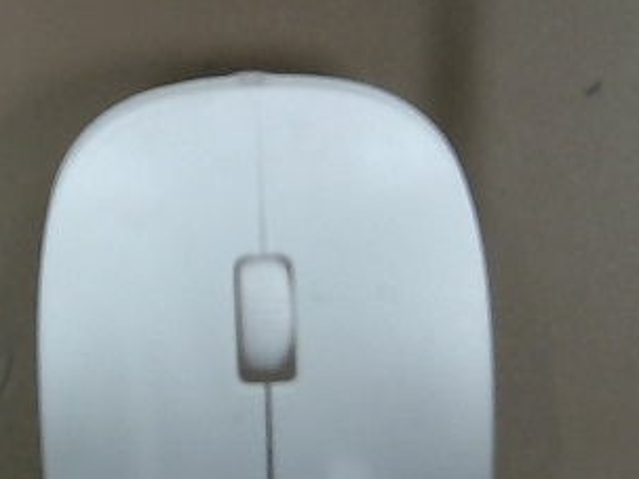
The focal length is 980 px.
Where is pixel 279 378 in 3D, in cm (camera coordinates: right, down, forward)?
(-0.5, 1.8, 12.6)

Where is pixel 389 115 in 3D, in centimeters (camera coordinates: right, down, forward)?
(0.9, -1.5, 12.3)

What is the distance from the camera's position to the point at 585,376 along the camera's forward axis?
6.13 inches

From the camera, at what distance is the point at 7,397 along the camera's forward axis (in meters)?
0.146

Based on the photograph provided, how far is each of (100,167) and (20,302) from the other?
3.3 cm

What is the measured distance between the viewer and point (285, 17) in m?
0.131

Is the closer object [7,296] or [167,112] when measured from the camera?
[167,112]

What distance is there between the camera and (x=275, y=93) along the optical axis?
0.395 feet

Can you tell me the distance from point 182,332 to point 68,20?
0.044 metres

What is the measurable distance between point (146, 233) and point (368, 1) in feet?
0.141

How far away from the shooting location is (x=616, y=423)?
0.159 m

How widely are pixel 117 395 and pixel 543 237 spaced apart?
0.214ft

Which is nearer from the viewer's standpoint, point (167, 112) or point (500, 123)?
point (167, 112)

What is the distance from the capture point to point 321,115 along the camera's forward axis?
4.79 inches

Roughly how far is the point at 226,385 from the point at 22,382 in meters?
0.039

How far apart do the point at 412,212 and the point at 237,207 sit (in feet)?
0.072

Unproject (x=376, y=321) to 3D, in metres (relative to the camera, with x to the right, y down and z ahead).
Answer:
(0.007, 0.010, 0.127)

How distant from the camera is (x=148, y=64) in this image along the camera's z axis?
0.131 m

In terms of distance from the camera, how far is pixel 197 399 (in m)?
0.125

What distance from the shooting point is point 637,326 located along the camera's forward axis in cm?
15.4
